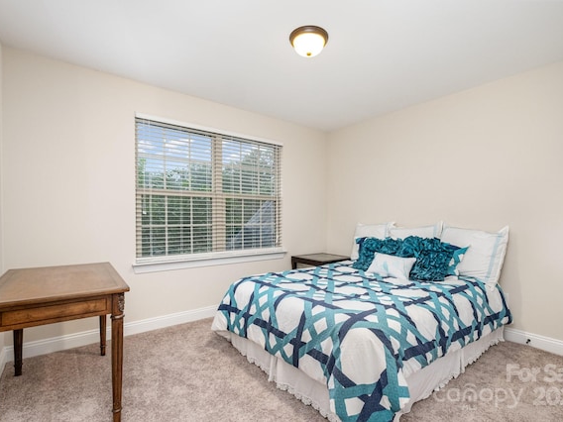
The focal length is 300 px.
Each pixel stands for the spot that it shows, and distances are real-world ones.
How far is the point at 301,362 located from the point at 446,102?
2.97 m

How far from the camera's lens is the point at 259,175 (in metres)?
3.92

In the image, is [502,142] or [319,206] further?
[319,206]

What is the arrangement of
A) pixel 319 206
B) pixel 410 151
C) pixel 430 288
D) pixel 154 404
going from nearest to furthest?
pixel 154 404 → pixel 430 288 → pixel 410 151 → pixel 319 206

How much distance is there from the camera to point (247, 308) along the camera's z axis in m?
2.33

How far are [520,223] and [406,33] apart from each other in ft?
6.33

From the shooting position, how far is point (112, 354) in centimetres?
166

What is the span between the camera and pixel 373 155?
394cm

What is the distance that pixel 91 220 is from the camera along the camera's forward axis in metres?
2.75

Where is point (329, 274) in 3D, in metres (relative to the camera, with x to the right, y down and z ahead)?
(0.45, 0.60, 2.84)

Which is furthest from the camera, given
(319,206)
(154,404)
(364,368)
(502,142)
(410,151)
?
(319,206)

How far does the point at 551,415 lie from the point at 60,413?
278cm

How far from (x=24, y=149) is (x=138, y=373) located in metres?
1.96

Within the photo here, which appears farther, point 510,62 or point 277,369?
point 510,62

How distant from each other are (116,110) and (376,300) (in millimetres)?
2784

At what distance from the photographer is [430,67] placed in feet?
8.49

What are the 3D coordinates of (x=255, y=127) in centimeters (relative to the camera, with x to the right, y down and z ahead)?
(-32, -105, 382)

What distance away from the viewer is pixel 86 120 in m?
2.74

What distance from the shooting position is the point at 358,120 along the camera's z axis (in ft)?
13.2

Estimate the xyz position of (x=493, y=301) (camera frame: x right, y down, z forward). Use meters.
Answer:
(1.77, 0.76, 2.48)

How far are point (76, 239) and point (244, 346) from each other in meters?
1.70

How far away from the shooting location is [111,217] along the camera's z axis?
112 inches

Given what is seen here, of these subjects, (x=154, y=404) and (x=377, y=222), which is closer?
(x=154, y=404)
